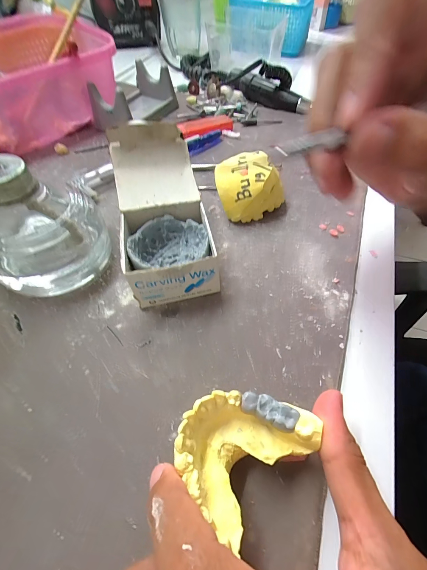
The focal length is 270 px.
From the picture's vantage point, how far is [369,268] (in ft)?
0.660

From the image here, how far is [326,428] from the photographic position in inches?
4.18

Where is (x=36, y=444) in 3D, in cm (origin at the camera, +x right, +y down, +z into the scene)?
(-8.4, 7.8, 13.9)

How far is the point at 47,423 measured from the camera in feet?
0.475

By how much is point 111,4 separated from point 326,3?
43.0 cm

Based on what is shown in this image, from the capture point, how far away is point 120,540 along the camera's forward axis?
0.113 metres

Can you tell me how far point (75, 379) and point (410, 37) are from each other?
0.733ft

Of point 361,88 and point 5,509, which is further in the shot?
point 5,509

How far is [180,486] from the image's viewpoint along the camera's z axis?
0.091 m

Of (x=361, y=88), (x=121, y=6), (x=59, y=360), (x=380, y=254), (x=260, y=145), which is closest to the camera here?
(x=361, y=88)

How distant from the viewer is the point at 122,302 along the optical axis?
0.190 meters

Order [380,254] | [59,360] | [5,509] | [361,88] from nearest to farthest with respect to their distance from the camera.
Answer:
[361,88], [5,509], [59,360], [380,254]

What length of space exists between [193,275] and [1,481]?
13.3 centimetres

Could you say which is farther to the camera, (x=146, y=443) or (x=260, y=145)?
(x=260, y=145)

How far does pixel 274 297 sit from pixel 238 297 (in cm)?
2.5

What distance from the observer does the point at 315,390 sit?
0.145m

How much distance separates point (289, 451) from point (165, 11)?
2.026 ft

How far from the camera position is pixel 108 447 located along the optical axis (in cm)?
13.5

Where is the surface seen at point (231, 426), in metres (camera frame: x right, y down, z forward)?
(0.009, 0.065, 0.121)

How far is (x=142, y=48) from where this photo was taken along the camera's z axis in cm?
52.9

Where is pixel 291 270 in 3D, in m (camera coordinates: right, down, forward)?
(0.060, -0.010, 0.199)

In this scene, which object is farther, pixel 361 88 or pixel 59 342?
pixel 59 342

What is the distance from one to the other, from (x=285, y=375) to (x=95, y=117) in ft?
1.113
